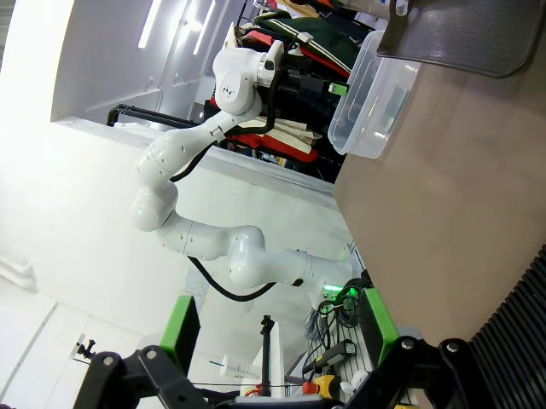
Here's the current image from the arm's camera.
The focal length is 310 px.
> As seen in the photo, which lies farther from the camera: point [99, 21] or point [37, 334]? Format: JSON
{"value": "point [37, 334]"}
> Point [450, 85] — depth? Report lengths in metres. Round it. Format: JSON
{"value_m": 0.5}
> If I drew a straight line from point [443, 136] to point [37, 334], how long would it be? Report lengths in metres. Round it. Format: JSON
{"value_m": 3.1}
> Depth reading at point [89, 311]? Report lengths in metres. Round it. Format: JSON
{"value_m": 2.4}
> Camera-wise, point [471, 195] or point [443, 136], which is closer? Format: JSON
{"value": "point [471, 195]"}
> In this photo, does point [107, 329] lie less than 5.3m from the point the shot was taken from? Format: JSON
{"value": true}
